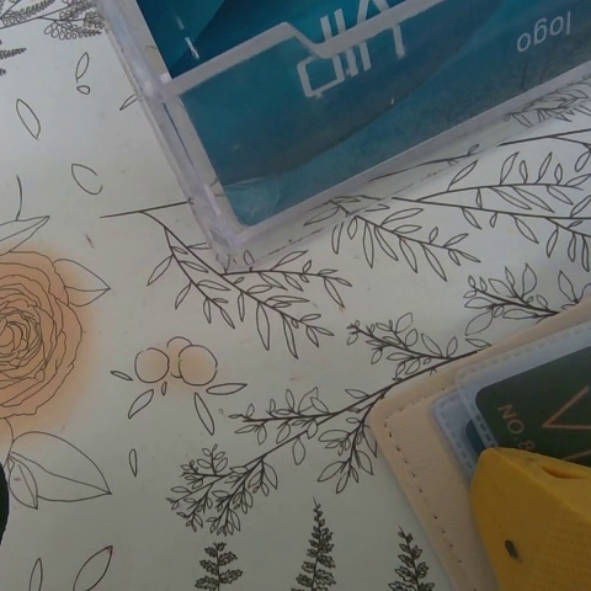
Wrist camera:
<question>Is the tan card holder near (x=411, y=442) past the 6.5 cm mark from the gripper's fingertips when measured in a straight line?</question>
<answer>nope</answer>
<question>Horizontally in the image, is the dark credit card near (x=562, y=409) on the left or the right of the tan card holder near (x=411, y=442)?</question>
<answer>right</answer>
